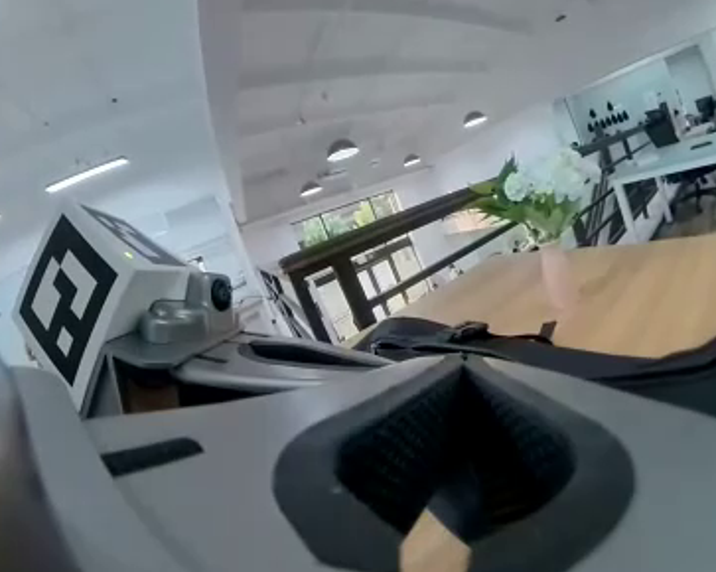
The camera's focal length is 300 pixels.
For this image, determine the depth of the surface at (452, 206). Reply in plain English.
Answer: Judging by eye, the surface at (452, 206) is 1.042 metres from the camera.
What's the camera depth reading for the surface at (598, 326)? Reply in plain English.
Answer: The distance from the camera to the surface at (598, 326) is 0.352 metres.
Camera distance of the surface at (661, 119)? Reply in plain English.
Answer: The surface at (661, 119) is at a depth of 1.599 metres.
